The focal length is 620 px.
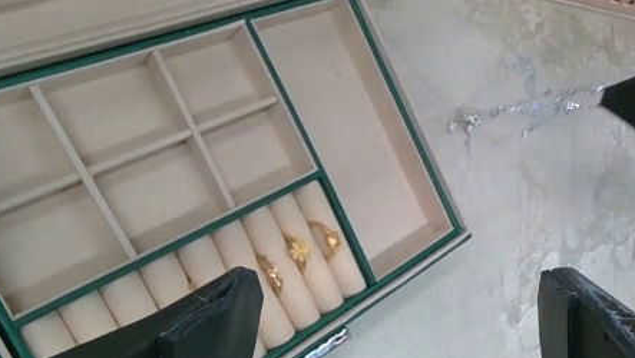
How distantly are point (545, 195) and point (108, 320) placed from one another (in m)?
0.34

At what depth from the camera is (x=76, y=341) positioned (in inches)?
10.39

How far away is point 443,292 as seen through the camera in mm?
412

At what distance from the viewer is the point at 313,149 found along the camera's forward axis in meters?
0.32

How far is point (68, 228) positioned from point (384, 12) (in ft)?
0.84

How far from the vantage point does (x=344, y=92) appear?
1.168ft

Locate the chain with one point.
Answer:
(525,108)

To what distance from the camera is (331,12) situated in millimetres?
354

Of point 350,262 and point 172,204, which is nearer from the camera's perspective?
point 172,204

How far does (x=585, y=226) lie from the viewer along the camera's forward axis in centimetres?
49.0

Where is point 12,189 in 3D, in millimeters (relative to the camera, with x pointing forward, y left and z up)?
(272, 119, -4)

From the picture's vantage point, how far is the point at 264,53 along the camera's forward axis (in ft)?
1.04

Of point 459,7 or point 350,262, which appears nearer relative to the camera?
point 350,262

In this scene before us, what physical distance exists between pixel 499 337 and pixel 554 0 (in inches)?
11.88

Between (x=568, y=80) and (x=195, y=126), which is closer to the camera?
(x=195, y=126)

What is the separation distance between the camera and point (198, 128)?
0.30 metres

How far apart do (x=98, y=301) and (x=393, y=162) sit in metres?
0.17

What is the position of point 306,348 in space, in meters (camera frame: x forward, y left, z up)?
(0.296, 0.004, -0.080)
